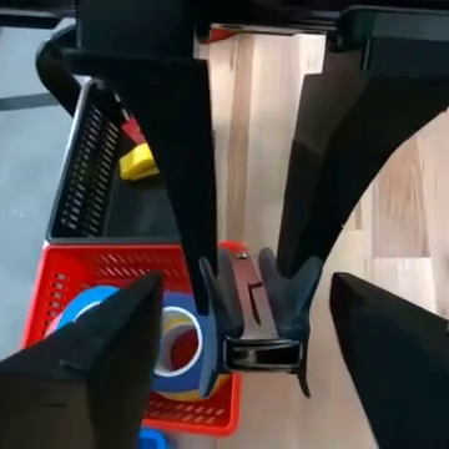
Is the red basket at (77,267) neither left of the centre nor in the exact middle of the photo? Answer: No
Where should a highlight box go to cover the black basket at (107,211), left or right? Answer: Left
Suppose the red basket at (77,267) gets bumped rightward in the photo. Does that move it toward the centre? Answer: Yes
